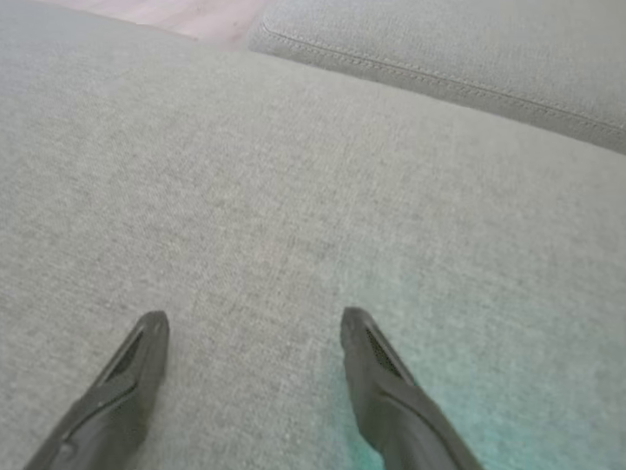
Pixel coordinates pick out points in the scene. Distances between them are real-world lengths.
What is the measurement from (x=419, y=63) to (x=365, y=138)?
0.252 meters

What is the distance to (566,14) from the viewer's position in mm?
498

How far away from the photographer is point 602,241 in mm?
169

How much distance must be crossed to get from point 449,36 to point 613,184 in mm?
265

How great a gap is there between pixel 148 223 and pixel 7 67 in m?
0.132

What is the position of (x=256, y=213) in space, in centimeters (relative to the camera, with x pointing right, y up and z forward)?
(-1.8, 0.7, 13.9)

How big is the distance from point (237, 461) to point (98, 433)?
1.21 inches

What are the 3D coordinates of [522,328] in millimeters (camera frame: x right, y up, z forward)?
(58, -26, 125)

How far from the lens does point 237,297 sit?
112mm

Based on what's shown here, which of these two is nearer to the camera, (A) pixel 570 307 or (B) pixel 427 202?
(A) pixel 570 307

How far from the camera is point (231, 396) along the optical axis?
9.1cm

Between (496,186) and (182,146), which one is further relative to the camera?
(496,186)

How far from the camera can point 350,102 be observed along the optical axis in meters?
0.224

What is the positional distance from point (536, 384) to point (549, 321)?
24mm

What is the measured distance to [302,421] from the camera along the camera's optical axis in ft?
0.298

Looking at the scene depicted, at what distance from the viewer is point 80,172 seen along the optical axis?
13.8 centimetres

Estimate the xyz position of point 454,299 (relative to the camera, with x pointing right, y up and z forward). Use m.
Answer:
(0.040, -0.019, 0.128)

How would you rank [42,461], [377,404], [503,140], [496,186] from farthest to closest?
[503,140]
[496,186]
[377,404]
[42,461]

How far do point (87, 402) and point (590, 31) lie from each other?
0.555 metres

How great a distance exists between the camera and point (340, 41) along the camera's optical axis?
0.419 meters

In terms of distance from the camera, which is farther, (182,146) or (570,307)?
(182,146)

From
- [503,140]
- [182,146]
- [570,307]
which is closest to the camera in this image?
[570,307]

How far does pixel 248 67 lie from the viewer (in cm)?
23.7
